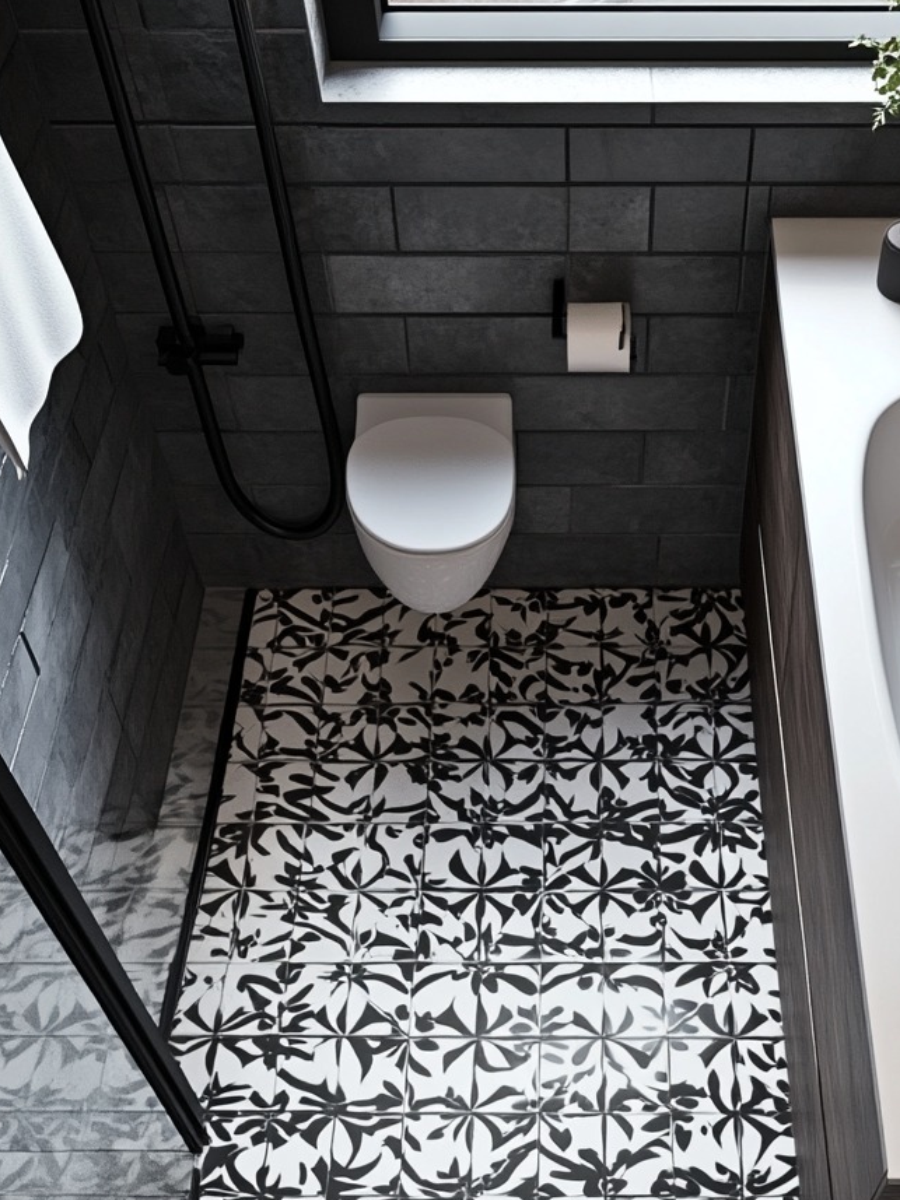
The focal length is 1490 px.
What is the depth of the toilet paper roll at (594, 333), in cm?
249.2
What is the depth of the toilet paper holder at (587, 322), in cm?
251.8
